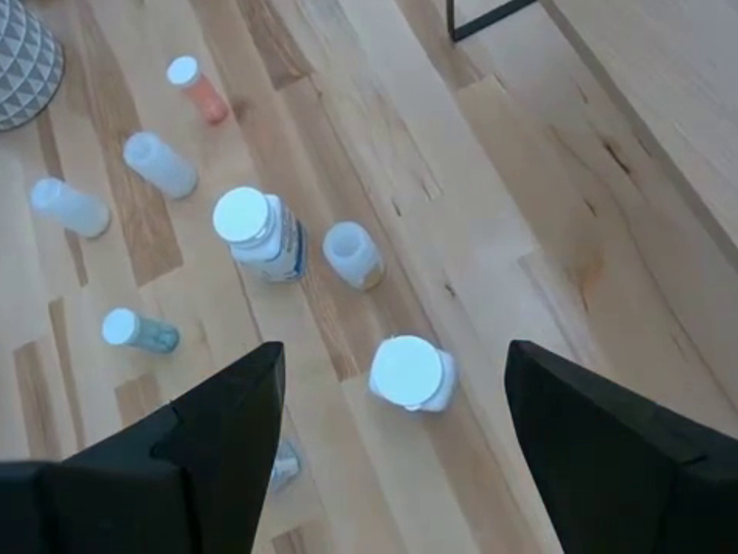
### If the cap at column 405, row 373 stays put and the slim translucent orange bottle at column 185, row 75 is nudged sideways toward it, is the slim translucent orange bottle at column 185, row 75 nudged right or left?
right

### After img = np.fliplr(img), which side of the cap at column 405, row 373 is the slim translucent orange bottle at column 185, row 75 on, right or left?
right

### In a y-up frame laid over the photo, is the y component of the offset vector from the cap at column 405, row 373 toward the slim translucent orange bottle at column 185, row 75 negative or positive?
positive

